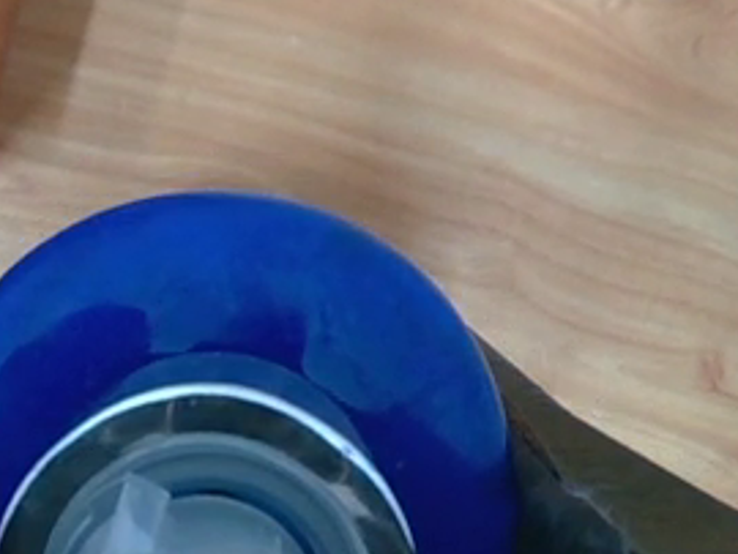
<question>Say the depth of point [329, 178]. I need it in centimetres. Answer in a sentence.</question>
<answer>Point [329, 178] sits 22.7 cm from the camera.</answer>
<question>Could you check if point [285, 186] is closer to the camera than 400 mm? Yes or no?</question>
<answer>yes</answer>
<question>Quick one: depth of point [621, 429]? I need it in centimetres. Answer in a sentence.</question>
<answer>The estimated depth of point [621, 429] from the camera is 23.9 cm.</answer>
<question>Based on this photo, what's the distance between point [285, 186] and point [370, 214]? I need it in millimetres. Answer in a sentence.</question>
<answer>The vector from point [285, 186] to point [370, 214] has a length of 19 mm.</answer>
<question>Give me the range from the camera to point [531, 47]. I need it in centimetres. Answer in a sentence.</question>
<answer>The distance from the camera to point [531, 47] is 22.6 cm.</answer>
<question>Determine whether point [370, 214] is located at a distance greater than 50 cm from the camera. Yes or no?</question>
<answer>no</answer>
